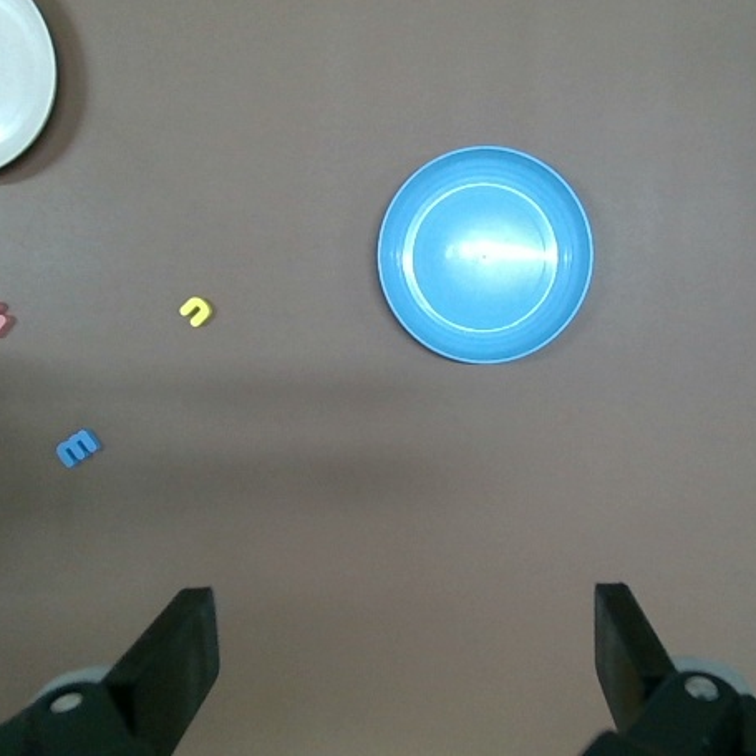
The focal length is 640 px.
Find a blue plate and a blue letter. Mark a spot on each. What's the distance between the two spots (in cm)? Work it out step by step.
Blue plate: at (484, 234), depth ~ 60.3 cm
Blue letter: at (72, 450), depth ~ 61.5 cm
Difference in the image plane ~ 44.8 cm
Depth difference = 61.5 - 60.3 = 1.2 cm
Straight-line distance = sqrt(difference in the image plane**2 + depth difference**2) = sqrt(44.8**2 + 1.2**2) = 44.8 cm
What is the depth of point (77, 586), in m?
0.635
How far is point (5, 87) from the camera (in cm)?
58.5
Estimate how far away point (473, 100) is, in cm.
59.7
